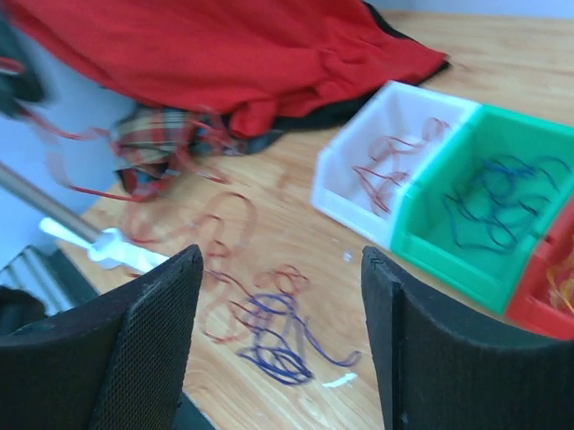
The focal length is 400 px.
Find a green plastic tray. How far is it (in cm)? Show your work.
Pixel: (501, 131)
Edges: (439, 278), (537, 118)
Size in the image = sqrt((537 - 439)^2 + (278 - 118)^2) = 188 px
Actual size: about 18.4 cm
Distance = focal length * actual size / size in the image = 400 * 18.4 / 188 = 39.1 cm
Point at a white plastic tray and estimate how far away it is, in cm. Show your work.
Pixel: (402, 107)
Edges: (340, 222), (424, 89)
Size in the image = sqrt((424 - 340)^2 + (222 - 89)^2) = 157 px
Actual size: about 18.5 cm
Distance = focal length * actual size / size in the image = 400 * 18.5 / 157 = 47.1 cm
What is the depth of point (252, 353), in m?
0.435
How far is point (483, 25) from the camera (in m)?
0.630
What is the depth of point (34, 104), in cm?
12.4
